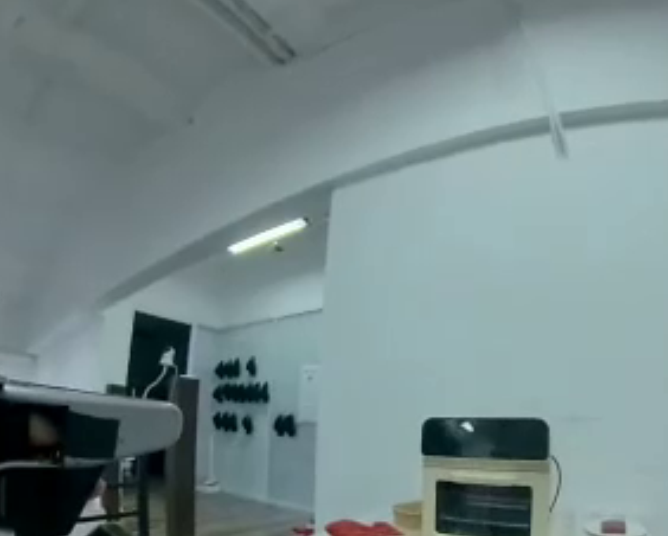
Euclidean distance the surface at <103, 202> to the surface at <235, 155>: 2.54 m
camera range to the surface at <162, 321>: 4.82 m
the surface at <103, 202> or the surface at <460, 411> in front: the surface at <460, 411>
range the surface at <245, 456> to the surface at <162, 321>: 2.15 m
